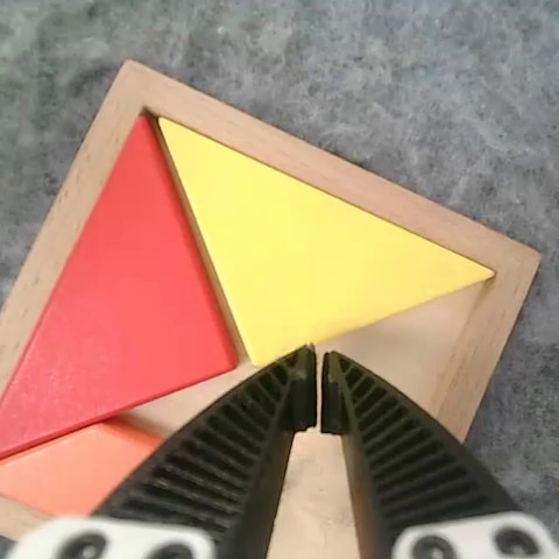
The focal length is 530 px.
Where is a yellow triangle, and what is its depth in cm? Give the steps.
Pixel: (299, 249)
Edge pixels: (251, 361), (328, 194)
Apparent span = √((328 − 251)² + (361 − 194)²) = 184 px
Actual span ≈ 4.8 cm
Depth = focal length × actual span / apparent span = 530 × 4.8 / 184 = 13.8 cm
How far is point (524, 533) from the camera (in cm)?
7.5
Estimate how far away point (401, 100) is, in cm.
14.8
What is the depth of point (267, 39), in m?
0.15
